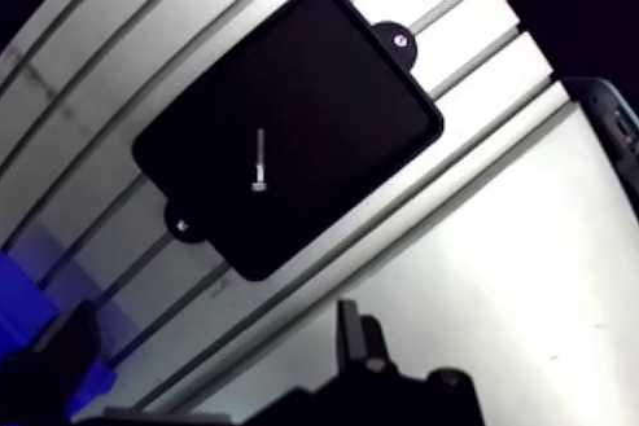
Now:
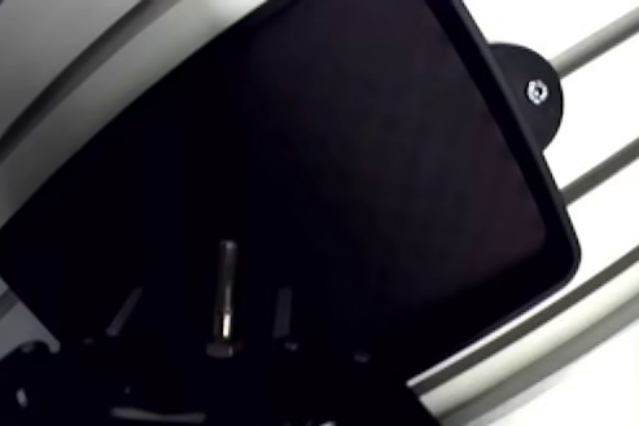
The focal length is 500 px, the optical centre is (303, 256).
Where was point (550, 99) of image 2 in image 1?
[408, 43]
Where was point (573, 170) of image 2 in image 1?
[434, 80]
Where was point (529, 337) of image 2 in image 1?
[437, 183]
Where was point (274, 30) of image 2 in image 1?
[272, 31]
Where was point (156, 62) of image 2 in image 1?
[219, 51]
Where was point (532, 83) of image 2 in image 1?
[396, 37]
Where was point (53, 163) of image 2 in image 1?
[166, 105]
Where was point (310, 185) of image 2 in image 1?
[297, 101]
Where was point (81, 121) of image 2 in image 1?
[181, 82]
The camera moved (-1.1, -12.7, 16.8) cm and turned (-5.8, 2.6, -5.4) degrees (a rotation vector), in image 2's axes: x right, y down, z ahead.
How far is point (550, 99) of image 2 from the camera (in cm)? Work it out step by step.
Match in image 1: (408, 43)
Lens distortion: too large to triangulate
Estimated depth ≈ 15.8 cm
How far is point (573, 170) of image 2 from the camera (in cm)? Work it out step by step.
Match in image 1: (434, 80)
Lens distortion: too large to triangulate
Estimated depth ≈ 17.9 cm
